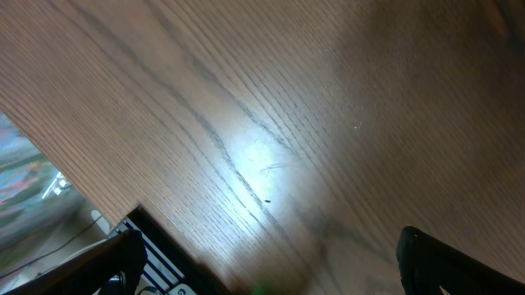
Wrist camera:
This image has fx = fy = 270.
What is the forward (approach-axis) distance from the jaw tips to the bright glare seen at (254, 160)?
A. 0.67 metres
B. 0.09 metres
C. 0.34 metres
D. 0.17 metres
D
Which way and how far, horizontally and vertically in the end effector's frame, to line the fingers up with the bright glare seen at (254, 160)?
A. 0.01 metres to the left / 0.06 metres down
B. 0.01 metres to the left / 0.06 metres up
A
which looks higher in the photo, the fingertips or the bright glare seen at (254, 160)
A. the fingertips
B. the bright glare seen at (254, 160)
B
